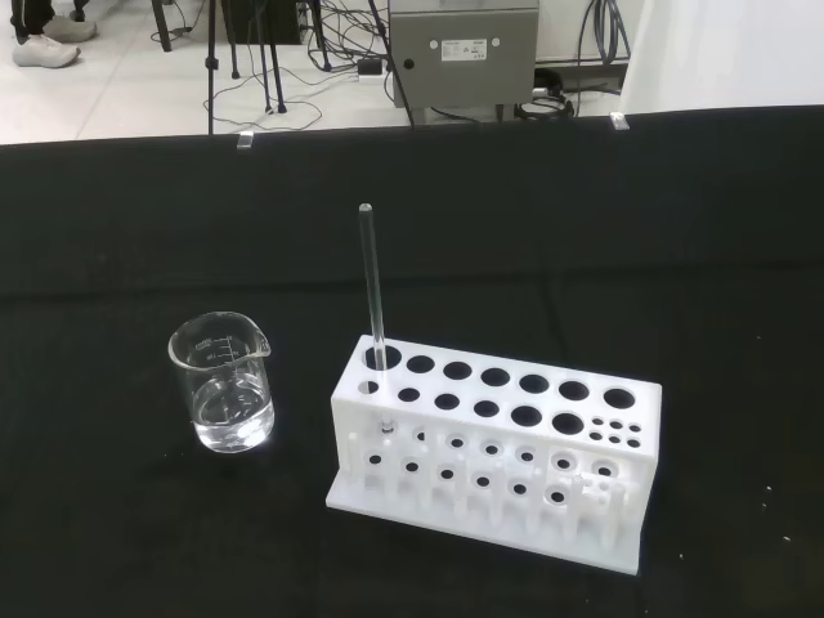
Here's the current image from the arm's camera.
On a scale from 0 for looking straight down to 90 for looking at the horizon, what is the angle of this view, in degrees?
50
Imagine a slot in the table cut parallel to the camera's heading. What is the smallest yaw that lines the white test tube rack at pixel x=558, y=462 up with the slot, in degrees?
74
